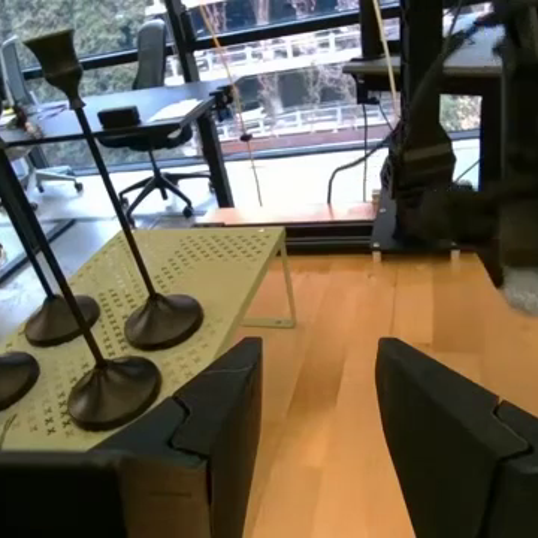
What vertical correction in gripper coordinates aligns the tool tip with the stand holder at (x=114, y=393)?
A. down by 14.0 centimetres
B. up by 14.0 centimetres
A.
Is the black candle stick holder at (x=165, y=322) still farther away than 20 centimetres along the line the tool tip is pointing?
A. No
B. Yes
B.
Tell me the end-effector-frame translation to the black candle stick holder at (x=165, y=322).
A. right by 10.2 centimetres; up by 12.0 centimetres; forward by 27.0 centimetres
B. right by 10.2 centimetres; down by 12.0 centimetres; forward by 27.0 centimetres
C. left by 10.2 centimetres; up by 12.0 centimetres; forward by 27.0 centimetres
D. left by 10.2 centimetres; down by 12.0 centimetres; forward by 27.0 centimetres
D.
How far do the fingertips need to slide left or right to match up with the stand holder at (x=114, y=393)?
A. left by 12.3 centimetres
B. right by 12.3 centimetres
A.
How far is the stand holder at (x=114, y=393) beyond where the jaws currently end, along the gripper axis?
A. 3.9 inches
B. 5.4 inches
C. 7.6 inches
C.
